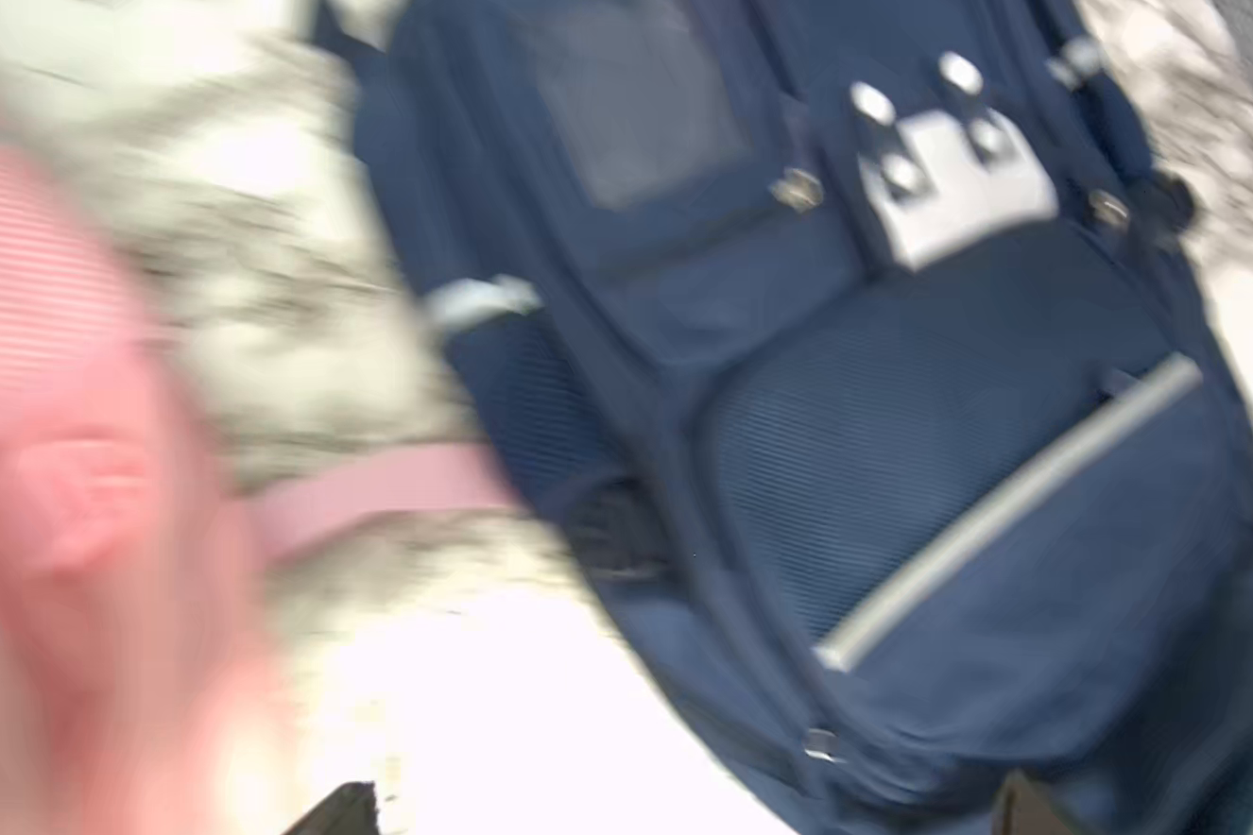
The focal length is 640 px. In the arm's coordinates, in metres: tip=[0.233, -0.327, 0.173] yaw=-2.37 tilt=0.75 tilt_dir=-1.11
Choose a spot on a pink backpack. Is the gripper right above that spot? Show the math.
Pink backpack: at (25, 766)
Going straight down, the gripper lands at: (553, 683)
Gap right in the image: about -0.139 m
Gap up in the image: about -0.010 m
Image right, in the arm's axes = (cos(yaw), sin(yaw)) = (cos(-2.37), sin(-2.37)) = (-0.717, -0.697)
Image up, in the arm's axes = (-sin(yaw), cos(yaw)) = (0.697, -0.717)
Move = gap right * image right + gap up * image up = -0.139 * (-0.717, -0.697) + (-0.010) * (0.697, -0.717) = (0.093, 0.104) m
Target = tip + move = (0.233, -0.327) + (0.093, 0.104) = (0.326, -0.223) m
Distance to move = sqrt(0.093^2 + 0.104^2) = 0.140 m
Lined up (within 0.02 m)? 0.140 >= 0.02, so no
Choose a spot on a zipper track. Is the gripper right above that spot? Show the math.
Zipper track: at (868, 624)
Going straight down, the gripper lands at: (553, 683)
Gap right in the image: about 0.103 m
Gap up in the image: about 0.021 m
Image right, in the arm's axes = (cos(yaw), sin(yaw)) = (cos(-2.37), sin(-2.37)) = (-0.717, -0.697)
Image up, in the arm's axes = (-sin(yaw), cos(yaw)) = (0.697, -0.717)
Move = gap right * image right + gap up * image up = 0.103 * (-0.717, -0.697) + 0.021 * (0.697, -0.717) = (-0.059, -0.087) m
Target = tip + move = (0.233, -0.327) + (-0.059, -0.087) = (0.174, -0.414) m
Distance to move = sqrt((-0.059)^2 + (-0.087)^2) = 0.105 m
Lined up (within 0.02 m)? 0.105 >= 0.02, so no
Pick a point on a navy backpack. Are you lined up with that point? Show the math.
Navy backpack: at (786, 215)
Going straight down, the gripper lands at: (553, 683)
Gap right in the image: about 0.082 m
Gap up in the image: about 0.172 m
Image right, in the arm's axes = (cos(yaw), sin(yaw)) = (cos(-2.37), sin(-2.37)) = (-0.717, -0.697)
Image up, in the arm's axes = (-sin(yaw), cos(yaw)) = (0.697, -0.717)
Move = gap right * image right + gap up * image up = 0.082 * (-0.717, -0.697) + 0.172 * (0.697, -0.717) = (0.061, -0.180) m
Target = tip + move = (0.233, -0.327) + (0.061, -0.180) = (0.294, -0.507) m
Distance to move = sqrt(0.061^2 + (-0.180)^2) = 0.190 m
Lined up (within 0.02 m)? 0.190 >= 0.02, so no
